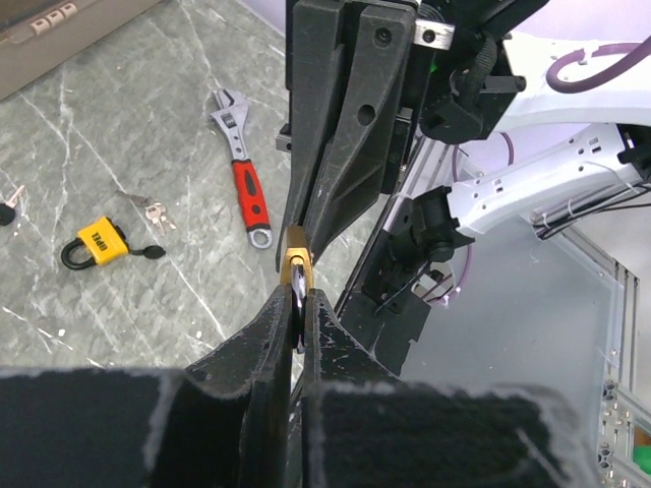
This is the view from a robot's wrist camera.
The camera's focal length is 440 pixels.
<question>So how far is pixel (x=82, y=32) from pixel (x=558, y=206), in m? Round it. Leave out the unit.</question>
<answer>0.83</answer>
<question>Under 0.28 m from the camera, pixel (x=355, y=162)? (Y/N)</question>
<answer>Y</answer>
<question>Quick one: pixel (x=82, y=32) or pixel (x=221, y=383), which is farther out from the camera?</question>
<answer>pixel (x=82, y=32)</answer>
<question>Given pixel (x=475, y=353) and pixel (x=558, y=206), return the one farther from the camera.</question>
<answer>pixel (x=558, y=206)</answer>
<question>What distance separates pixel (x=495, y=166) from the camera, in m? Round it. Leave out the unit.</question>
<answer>0.85</answer>
